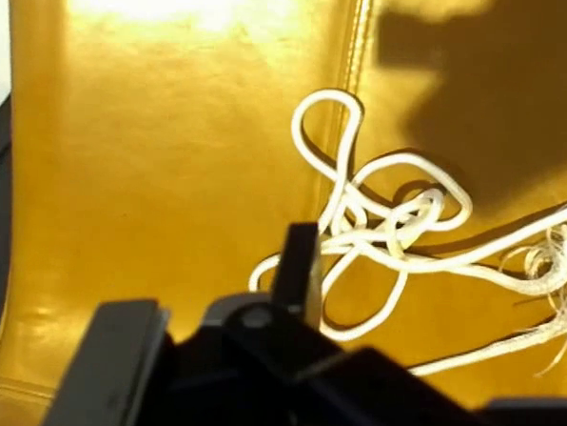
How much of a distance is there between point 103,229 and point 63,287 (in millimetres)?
53

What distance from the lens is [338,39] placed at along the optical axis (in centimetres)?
42.1

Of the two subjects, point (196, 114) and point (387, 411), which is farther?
point (196, 114)

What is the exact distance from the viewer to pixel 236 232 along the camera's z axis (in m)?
0.48

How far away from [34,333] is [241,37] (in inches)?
10.08

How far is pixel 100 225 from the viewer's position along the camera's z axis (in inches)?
19.69

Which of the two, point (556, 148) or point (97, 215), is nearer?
point (556, 148)

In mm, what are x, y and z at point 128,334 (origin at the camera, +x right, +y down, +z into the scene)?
(-23, 19, 114)

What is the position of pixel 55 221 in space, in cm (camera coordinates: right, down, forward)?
(-15.2, 0.5, 50.4)

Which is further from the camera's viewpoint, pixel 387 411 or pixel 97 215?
pixel 97 215

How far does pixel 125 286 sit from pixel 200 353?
0.41 m

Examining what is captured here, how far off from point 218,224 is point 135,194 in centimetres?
5.8

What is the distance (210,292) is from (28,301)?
0.422 ft

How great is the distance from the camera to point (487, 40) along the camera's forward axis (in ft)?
1.29

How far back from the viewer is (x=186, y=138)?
46.7 cm

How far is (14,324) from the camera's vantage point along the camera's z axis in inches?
20.79

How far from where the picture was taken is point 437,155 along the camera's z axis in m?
0.42

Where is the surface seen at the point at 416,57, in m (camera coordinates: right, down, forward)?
(0.080, -0.094, 0.410)

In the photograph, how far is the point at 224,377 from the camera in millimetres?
112

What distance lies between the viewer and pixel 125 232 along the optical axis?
19.63 inches

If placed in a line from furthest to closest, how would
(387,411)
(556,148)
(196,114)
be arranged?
1. (196,114)
2. (556,148)
3. (387,411)

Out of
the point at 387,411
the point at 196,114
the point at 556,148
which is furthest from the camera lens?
the point at 196,114

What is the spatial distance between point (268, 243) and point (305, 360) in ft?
1.24
